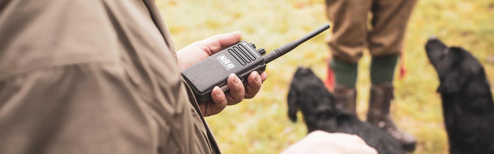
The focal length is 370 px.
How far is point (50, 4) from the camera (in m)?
0.295
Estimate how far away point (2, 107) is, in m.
0.284
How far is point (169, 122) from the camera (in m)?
0.330
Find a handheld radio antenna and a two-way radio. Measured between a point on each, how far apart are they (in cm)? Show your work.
Handheld radio antenna: at (293, 44), depth: about 61.6 cm
Two-way radio: at (235, 64), depth: about 55.2 cm
Gap across the image: about 10.0 cm
Depth gap = 61.6 - 55.2 = 6.4 cm
Distance = sqrt(gap across the image^2 + depth gap^2) = sqrt(10.0^2 + 6.4^2) = 11.9 cm
